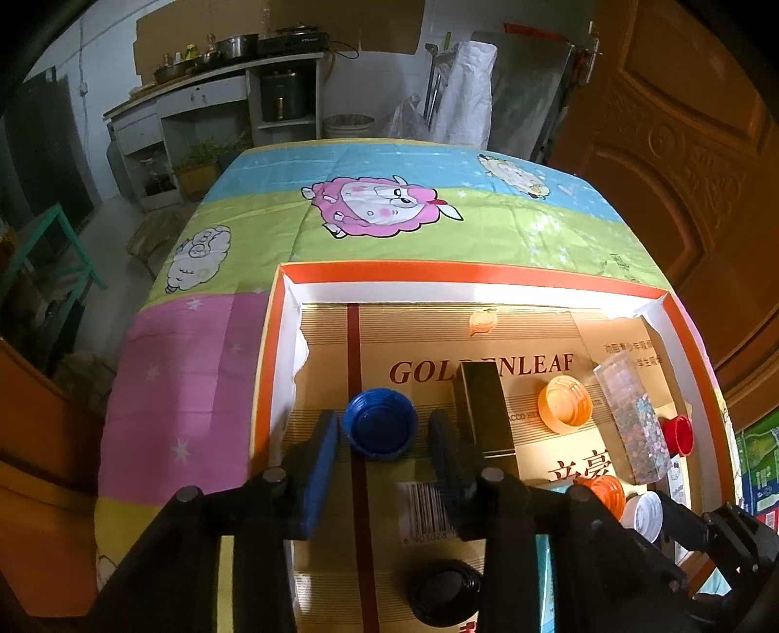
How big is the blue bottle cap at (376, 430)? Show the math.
True span ~ 3.0 cm
Opposite edges: (367, 457), (392, 390)
Apparent span = sqrt((392 - 367)**2 + (457 - 390)**2) = 72 px
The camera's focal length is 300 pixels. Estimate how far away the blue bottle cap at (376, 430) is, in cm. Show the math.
Distance = focal length * true span / apparent span = 300 * 3.0 / 72 = 12.5 cm
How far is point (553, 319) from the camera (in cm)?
17.2
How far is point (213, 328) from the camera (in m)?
0.151
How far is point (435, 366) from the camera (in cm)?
14.8
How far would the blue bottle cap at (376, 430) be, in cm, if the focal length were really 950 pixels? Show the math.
Distance = focal length * true span / apparent span = 950 * 3.0 / 72 = 39.6 cm
